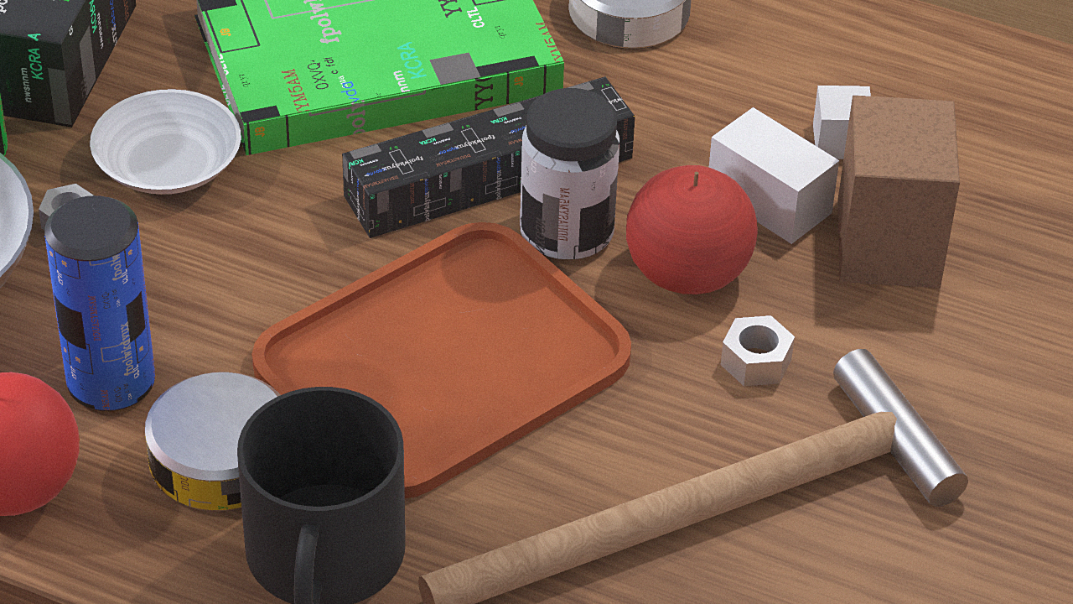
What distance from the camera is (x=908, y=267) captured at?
169.1cm

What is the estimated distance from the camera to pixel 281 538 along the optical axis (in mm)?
1475

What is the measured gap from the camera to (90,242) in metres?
1.52

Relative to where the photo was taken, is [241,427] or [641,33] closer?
[241,427]

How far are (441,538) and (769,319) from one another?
0.26 meters

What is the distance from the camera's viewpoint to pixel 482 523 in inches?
61.36

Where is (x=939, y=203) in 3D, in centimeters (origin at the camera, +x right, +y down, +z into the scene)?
(24.7, -6.0, 165.1)

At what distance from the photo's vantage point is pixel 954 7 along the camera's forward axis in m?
3.08

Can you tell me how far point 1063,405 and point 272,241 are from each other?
50.6cm

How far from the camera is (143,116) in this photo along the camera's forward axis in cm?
178.2

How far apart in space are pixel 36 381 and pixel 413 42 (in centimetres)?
41.1

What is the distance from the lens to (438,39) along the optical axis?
1.82 meters

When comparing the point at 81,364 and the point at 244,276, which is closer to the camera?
the point at 81,364

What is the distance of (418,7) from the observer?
1.84 m

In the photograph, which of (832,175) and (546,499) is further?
(832,175)

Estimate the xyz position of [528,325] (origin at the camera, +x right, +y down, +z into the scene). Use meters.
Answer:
(-0.005, 0.015, 1.667)

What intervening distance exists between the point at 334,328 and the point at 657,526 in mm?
256
